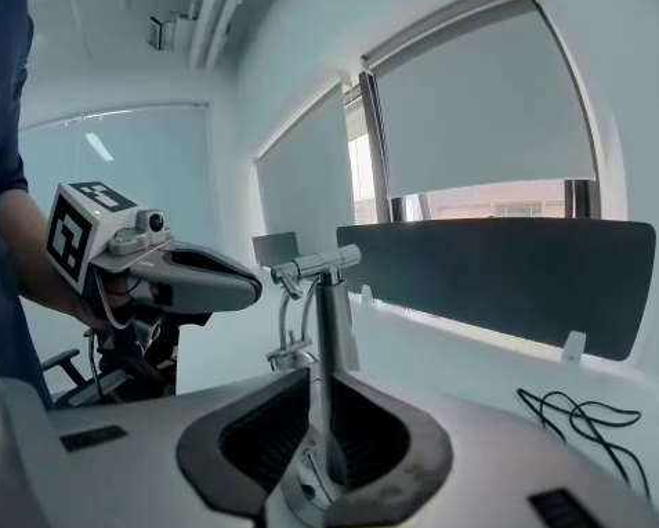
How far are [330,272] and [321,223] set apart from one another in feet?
3.50

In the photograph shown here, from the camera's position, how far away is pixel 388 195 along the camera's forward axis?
844 mm

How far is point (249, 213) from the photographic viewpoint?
186.5 centimetres

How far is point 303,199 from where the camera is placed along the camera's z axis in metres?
1.27

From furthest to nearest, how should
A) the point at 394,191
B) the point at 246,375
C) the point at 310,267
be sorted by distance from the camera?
the point at 394,191, the point at 246,375, the point at 310,267

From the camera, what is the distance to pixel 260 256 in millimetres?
1611

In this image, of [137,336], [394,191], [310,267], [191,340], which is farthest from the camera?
[394,191]

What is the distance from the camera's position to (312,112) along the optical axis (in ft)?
3.42

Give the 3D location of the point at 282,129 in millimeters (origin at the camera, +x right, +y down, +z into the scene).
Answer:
(-328, -962, 1325)

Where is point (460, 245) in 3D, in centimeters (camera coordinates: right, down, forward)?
(28.6, -4.2, 41.4)

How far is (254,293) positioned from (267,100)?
159.9cm

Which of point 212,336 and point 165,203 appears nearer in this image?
point 212,336

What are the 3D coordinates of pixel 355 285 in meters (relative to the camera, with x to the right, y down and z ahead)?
(0.094, 0.076, 0.739)

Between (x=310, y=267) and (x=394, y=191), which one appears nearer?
(x=310, y=267)

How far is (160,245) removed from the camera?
16.9 cm

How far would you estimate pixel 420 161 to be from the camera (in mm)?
704

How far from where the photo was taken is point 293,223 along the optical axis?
1.43 m

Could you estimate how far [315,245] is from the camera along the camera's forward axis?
1.26 m

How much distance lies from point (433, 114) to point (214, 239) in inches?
71.26

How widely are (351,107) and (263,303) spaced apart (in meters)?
0.98

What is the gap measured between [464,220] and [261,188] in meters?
1.78

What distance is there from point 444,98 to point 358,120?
0.41 metres

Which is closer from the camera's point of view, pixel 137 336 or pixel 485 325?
pixel 137 336
